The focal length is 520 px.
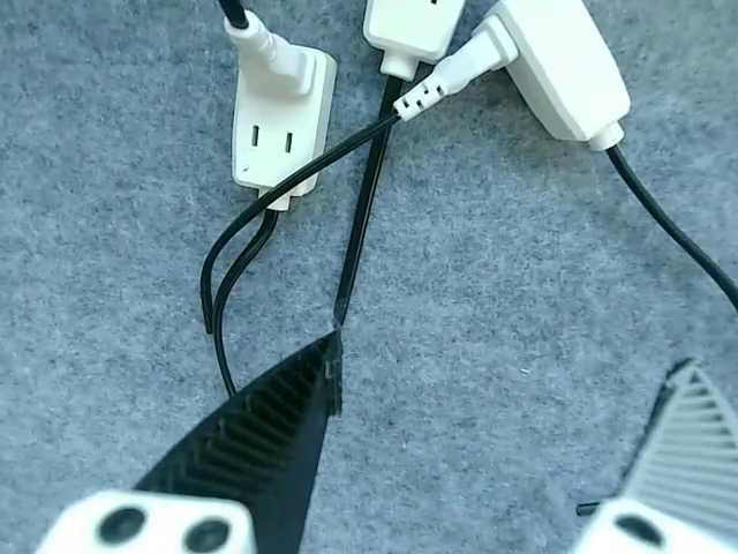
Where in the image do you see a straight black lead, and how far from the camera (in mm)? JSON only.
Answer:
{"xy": [366, 196], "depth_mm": 186}

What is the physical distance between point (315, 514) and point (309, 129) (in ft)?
0.545

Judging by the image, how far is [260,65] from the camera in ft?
0.478

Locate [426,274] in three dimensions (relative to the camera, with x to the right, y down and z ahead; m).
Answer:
(0.022, -0.002, 0.195)

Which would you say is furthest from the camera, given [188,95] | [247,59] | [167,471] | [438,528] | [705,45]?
[438,528]

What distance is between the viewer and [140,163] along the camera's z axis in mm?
199

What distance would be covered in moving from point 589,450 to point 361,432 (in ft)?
0.299

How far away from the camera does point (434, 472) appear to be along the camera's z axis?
0.220m

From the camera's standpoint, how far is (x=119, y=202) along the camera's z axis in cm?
20.4

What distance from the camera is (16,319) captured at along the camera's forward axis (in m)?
0.225

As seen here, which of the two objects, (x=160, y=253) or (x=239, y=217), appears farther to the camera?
(x=160, y=253)

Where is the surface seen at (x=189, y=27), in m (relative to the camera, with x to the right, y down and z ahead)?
(-0.063, -0.088, 0.183)

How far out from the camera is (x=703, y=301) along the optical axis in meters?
0.185

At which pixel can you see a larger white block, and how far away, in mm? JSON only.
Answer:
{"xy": [559, 69], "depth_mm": 144}

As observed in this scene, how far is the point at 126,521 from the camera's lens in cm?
7.3

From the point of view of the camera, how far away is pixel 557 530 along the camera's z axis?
22.0 centimetres

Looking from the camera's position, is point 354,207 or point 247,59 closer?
point 247,59

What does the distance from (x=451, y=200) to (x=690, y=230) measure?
8.2 cm

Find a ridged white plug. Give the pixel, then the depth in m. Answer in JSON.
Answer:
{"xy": [461, 69], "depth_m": 0.150}

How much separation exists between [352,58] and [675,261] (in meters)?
0.132
